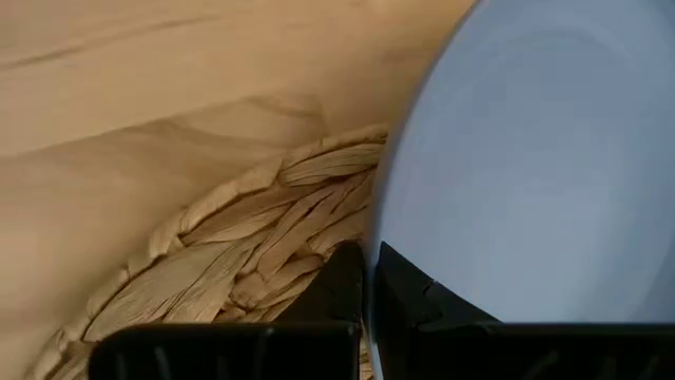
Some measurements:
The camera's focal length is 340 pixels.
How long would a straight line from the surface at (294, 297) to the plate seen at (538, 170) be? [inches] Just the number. 4.4
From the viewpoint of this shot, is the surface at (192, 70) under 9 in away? yes
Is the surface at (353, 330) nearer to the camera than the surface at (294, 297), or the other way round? surface at (353, 330)
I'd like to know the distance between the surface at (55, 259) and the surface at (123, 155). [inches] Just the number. 1.4
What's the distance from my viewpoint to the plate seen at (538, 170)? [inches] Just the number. 5.6
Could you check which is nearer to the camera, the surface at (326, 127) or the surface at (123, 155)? surface at (123, 155)
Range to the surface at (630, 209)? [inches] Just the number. 6.5
